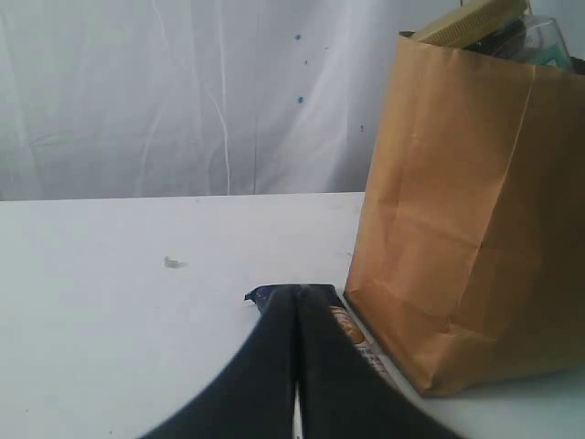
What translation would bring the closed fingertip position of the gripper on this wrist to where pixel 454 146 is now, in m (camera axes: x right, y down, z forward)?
(0.112, -0.068, 0.195)

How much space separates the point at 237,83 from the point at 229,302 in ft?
1.33

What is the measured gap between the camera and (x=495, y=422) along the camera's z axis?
1.140 feet

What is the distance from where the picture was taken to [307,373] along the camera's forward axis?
0.261 ft

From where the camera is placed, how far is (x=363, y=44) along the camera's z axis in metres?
0.76

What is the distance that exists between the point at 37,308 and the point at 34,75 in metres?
0.41

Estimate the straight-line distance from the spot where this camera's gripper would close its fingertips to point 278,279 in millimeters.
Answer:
409

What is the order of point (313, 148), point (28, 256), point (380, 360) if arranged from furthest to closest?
point (313, 148) → point (28, 256) → point (380, 360)

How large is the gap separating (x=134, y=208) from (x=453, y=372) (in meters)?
0.51

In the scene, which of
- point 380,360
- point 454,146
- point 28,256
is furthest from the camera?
point 28,256

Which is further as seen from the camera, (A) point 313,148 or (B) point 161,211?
(A) point 313,148

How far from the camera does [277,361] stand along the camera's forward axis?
8.1 cm

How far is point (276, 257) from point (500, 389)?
11.23 inches

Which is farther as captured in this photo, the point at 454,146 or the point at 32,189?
the point at 32,189

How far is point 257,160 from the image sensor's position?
81.2cm

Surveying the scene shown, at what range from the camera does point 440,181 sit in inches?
12.99

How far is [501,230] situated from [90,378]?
336mm

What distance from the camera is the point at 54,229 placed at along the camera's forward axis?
613 millimetres

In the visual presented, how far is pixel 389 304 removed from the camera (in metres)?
0.39

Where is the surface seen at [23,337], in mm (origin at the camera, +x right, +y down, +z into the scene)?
(-241, 124, 408)

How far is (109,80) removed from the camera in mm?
710

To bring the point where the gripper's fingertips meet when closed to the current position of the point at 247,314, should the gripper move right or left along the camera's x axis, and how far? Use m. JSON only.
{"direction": "left", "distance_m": 0.046}

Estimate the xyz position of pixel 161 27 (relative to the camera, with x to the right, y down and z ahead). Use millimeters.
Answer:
(-198, -262, 693)

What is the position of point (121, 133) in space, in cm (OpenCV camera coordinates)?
(-28.1, -10.8, 74.9)

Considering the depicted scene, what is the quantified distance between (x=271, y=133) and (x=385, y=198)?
454mm

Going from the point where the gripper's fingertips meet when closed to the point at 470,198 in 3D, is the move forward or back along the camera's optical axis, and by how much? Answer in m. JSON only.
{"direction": "forward", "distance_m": 0.198}

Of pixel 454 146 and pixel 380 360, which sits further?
pixel 380 360
